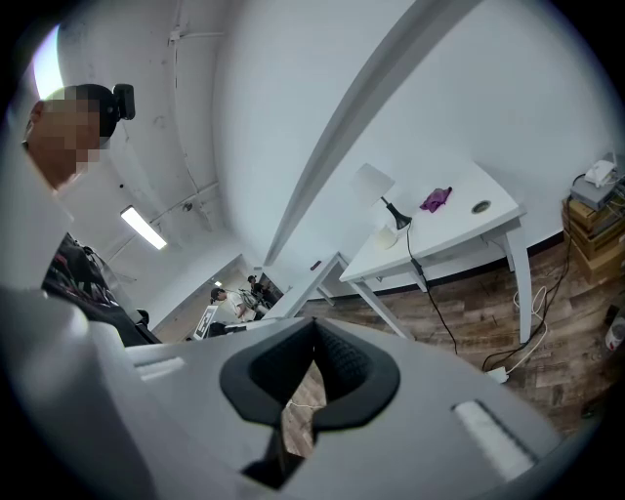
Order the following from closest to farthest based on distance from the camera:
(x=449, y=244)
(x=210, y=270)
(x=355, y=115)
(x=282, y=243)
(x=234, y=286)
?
1. (x=449, y=244)
2. (x=355, y=115)
3. (x=282, y=243)
4. (x=210, y=270)
5. (x=234, y=286)

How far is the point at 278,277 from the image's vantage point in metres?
3.869

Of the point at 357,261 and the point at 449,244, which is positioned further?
the point at 357,261

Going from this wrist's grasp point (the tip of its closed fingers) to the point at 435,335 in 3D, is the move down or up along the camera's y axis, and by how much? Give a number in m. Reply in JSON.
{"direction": "down", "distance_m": 0.538}

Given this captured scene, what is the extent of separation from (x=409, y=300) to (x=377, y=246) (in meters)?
0.830

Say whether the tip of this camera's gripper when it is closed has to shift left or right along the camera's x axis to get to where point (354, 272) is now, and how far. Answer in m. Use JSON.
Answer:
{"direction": "right", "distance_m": 0.201}

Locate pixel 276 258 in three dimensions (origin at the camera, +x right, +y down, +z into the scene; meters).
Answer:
(-0.809, 0.253, 3.008)

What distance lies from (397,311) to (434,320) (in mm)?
388

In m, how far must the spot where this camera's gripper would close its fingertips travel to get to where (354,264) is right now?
0.758

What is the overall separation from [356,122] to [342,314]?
81.15 inches

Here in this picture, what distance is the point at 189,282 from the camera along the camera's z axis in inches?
110.01

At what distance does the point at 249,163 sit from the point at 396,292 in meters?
2.110

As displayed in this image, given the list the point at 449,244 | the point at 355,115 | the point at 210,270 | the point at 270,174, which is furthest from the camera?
the point at 210,270

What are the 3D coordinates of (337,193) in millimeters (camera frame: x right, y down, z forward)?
(182, -438, 1184)

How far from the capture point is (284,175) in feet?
3.990

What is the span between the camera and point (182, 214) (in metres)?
2.310

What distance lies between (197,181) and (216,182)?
0.368m

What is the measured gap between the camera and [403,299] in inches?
48.65

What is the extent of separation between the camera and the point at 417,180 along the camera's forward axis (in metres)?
0.731

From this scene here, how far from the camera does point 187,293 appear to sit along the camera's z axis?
270.0cm

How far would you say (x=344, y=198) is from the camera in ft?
3.852

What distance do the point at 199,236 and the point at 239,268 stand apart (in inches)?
62.46

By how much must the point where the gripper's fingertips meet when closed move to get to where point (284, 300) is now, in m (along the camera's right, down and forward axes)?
(-0.361, 0.592, 1.567)

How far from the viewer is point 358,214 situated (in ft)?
3.853

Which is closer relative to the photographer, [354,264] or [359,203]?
[354,264]

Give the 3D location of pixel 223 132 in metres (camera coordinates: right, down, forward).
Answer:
(-1.145, -1.413, 1.371)

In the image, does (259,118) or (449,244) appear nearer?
(449,244)
